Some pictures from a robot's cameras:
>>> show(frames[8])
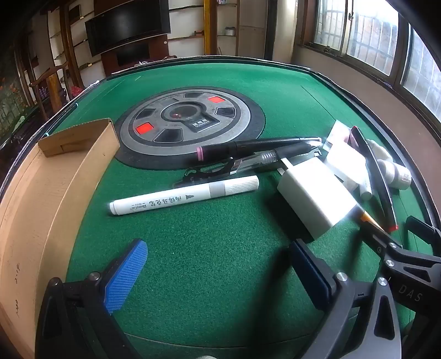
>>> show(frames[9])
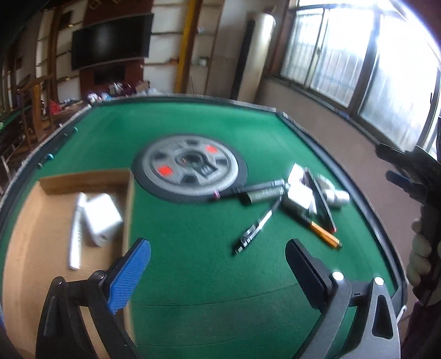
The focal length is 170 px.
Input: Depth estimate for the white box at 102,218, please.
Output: About 17.1 cm.
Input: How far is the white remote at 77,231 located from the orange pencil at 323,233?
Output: About 37.3 cm.
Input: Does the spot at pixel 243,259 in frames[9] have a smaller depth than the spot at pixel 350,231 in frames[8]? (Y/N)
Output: N.
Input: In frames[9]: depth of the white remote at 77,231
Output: About 16.1 cm.
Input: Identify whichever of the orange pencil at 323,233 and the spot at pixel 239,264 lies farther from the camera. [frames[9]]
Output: The orange pencil at 323,233.
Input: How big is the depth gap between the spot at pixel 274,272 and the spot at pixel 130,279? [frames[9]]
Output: About 11.8 cm.
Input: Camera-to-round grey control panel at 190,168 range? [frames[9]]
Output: About 31.0 cm.
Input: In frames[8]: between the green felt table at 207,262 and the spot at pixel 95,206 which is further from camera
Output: The spot at pixel 95,206.
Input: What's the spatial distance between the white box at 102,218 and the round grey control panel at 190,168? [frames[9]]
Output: About 18.2 cm.
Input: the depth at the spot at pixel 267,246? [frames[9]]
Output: About 22.1 cm.
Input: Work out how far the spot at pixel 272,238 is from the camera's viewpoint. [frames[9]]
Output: About 23.1 cm.
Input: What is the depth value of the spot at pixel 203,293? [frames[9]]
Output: About 16.3 cm.
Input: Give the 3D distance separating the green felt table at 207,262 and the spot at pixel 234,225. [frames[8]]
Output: About 3.8 cm.
